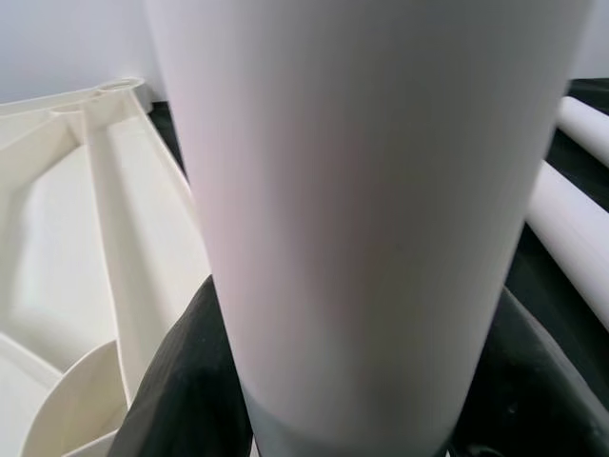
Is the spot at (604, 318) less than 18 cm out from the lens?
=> Nope
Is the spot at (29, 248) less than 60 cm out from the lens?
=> Yep
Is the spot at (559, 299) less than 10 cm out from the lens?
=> Nope
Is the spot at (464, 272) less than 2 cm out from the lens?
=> Nope
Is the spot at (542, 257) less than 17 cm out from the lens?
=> Nope
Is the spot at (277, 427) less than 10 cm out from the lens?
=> Yep
